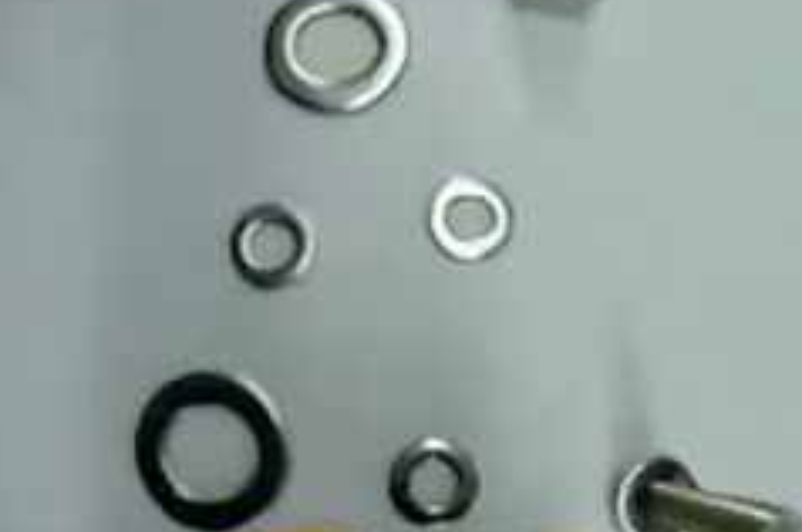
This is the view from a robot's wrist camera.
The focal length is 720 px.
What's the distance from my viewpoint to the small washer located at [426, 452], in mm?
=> 148
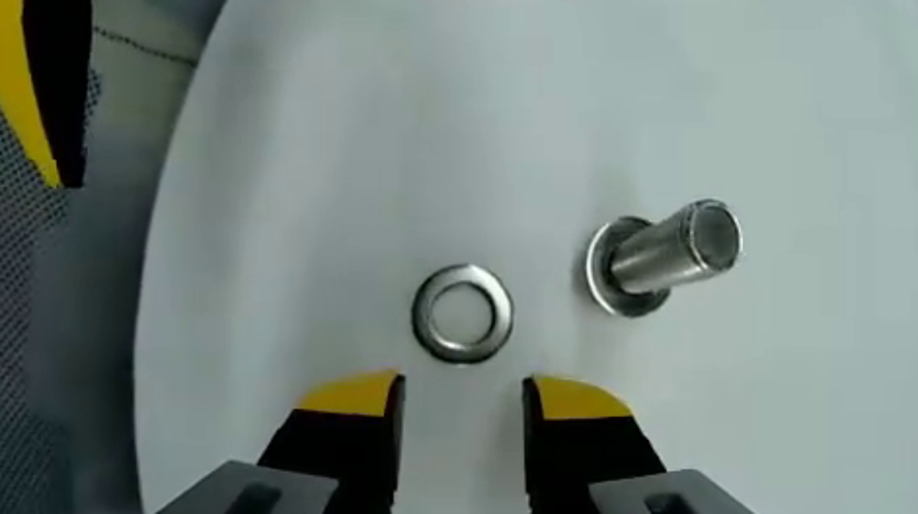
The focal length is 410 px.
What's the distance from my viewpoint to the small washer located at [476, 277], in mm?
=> 145
